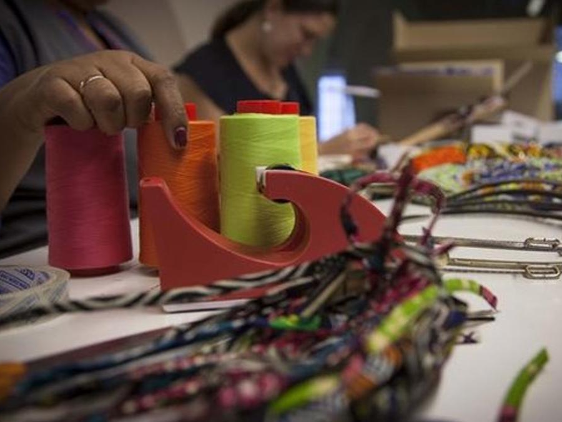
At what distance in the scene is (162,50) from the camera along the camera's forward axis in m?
2.37

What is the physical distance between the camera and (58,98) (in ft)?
1.51

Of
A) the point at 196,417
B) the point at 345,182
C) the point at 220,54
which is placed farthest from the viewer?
the point at 220,54

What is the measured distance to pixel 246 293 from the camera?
404mm

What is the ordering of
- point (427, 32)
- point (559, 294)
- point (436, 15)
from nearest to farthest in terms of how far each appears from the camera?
point (559, 294)
point (427, 32)
point (436, 15)

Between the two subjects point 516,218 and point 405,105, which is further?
point 405,105

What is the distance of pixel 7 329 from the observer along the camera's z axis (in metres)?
0.38

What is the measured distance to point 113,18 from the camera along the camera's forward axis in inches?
52.4

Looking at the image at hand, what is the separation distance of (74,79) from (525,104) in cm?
206

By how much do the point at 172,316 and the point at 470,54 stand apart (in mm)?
1968

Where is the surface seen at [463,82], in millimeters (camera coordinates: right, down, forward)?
(619, -438, 1879)

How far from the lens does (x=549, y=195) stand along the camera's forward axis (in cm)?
69

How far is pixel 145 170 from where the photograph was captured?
491 mm

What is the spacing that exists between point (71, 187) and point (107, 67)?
10 cm

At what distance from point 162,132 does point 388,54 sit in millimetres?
2771

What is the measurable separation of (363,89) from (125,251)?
183 cm

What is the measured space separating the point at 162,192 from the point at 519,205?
0.50 meters

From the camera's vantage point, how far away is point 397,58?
2.24 meters

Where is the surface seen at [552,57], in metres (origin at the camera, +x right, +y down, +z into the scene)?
(1.01, -0.57, 2.03)

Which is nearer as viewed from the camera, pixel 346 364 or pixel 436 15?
pixel 346 364

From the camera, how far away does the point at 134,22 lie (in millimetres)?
2215

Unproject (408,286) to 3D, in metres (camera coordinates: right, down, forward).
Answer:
(0.06, 0.04, 0.28)
